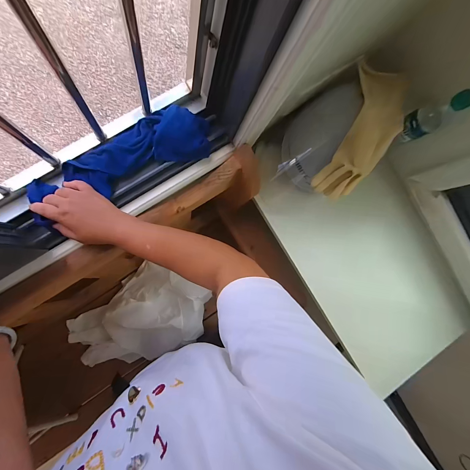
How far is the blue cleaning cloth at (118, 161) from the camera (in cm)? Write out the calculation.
Edges: (29, 200), (208, 123)
Actual size: about 37.7 cm
Size in the image = sqrt((208 - 29)^2 + (200 - 123)^2) = 195 px
Focal length: about 240 px
Depth = focal length * actual size / size in the image = 240 * 37.7 / 195 = 46.4 cm
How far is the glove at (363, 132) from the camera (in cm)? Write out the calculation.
Edges: (386, 72), (337, 197)
Actual size: about 27.7 cm
Size in the image = sqrt((386 - 337)^2 + (197 - 72)^2) = 134 px
Depth = focal length * actual size / size in the image = 240 * 27.7 / 134 = 49.6 cm
